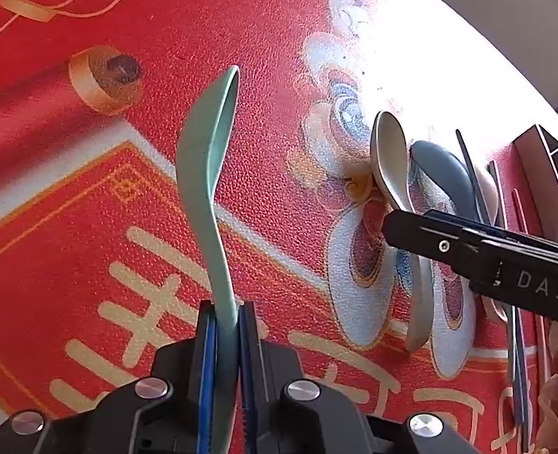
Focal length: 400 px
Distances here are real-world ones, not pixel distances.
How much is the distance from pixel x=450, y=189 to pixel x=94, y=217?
~227 millimetres
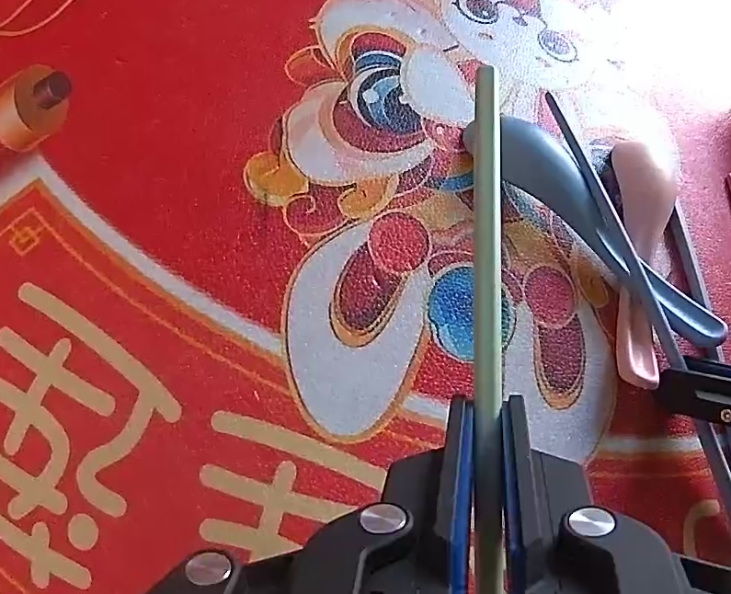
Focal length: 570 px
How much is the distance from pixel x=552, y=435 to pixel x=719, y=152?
~230 millimetres
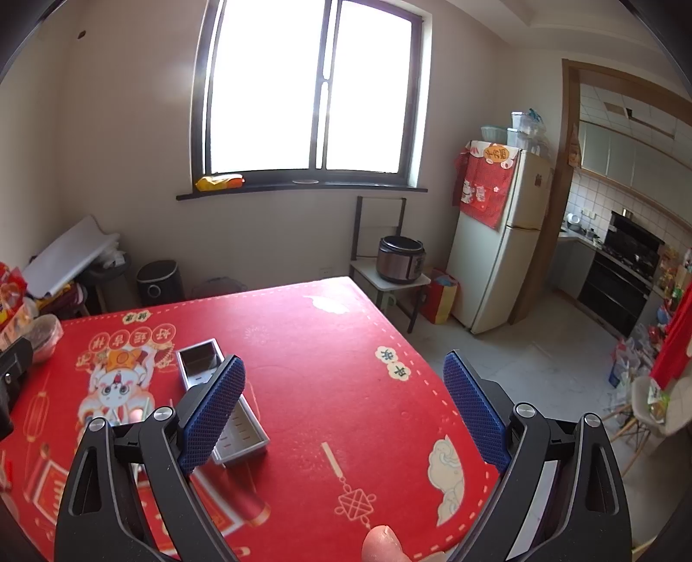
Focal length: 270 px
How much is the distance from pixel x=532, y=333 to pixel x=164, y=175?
~2822 millimetres
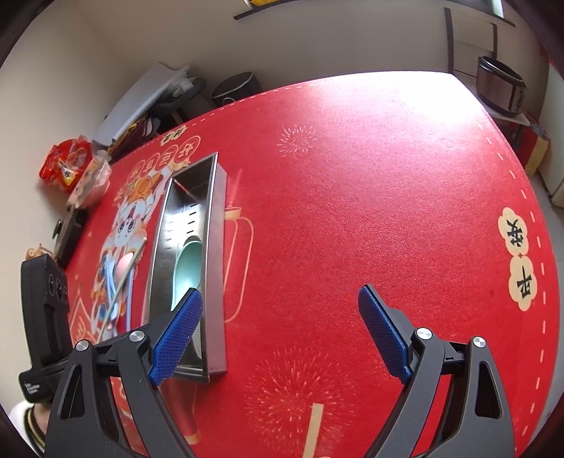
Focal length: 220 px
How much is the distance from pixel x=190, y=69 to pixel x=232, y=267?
~1253 millimetres
